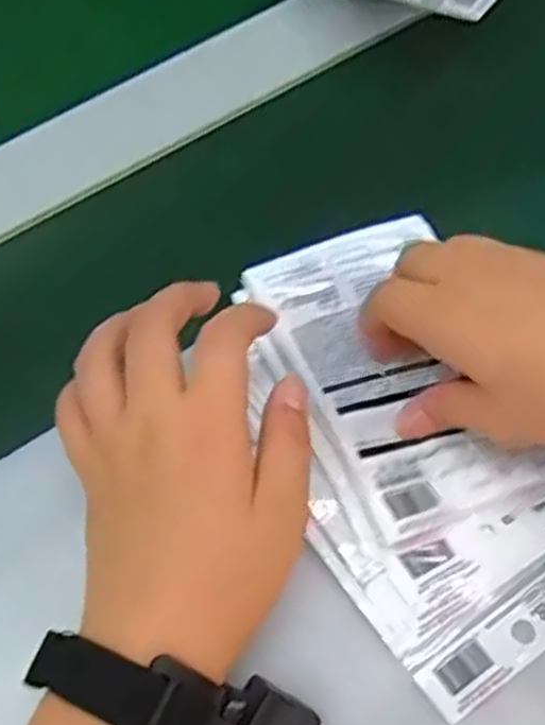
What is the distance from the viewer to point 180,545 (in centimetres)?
27.2

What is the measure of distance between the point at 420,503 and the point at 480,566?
3.6cm

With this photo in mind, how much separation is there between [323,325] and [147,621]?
0.593ft

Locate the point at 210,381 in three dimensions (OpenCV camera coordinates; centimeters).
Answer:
(-2.2, 0.8, 29.7)

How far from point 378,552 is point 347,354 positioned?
0.324 feet

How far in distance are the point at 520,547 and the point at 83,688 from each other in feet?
0.631

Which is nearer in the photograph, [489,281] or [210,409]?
[210,409]

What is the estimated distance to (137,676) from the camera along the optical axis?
0.853ft

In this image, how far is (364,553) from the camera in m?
0.336

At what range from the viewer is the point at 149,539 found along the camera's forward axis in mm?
272

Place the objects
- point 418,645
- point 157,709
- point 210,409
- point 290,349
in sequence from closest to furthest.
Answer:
point 157,709 → point 210,409 → point 418,645 → point 290,349

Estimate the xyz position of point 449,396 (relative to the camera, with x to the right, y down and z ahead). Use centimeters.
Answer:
(7.3, 1.6, 34.8)

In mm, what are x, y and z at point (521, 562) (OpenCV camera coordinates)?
(105, 86, 347)

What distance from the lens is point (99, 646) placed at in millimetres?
272

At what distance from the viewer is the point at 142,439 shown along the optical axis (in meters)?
0.290

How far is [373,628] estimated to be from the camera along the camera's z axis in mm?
326

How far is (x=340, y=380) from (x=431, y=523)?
0.077m

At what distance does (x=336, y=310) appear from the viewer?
40.3cm

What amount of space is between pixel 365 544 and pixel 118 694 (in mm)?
123

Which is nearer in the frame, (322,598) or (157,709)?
(157,709)

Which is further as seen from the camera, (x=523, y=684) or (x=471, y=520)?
(x=471, y=520)

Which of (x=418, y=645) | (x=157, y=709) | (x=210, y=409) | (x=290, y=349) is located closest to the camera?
(x=157, y=709)

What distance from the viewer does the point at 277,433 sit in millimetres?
308
